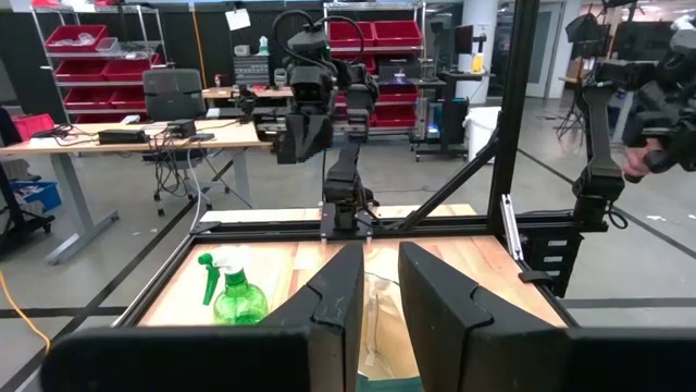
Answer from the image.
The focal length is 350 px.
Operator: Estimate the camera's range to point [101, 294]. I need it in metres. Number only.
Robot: 1.994
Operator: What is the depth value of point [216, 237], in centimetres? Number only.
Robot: 84.6
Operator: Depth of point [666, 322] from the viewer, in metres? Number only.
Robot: 1.731
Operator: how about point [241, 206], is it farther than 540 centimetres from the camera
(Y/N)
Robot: N.
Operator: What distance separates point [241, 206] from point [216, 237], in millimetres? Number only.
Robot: 2141
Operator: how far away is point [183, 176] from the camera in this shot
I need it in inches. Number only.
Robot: 123.0
